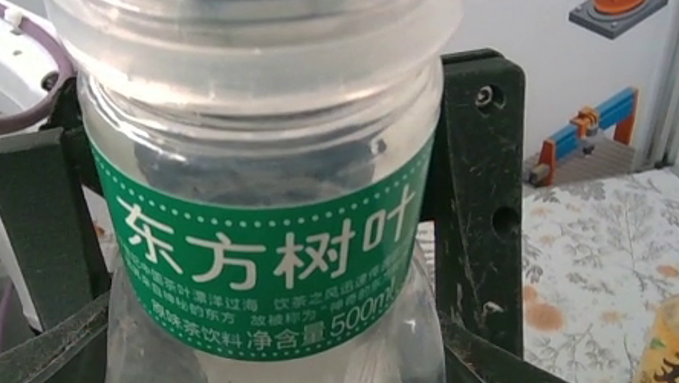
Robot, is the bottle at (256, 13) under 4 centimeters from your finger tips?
No.
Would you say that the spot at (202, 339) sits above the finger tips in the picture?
No.
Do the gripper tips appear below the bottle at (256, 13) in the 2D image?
Yes.
